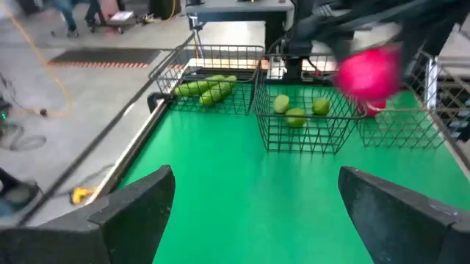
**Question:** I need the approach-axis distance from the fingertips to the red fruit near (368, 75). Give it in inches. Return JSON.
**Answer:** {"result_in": 6.6}

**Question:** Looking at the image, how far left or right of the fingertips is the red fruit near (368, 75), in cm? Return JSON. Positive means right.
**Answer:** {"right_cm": 13.2}

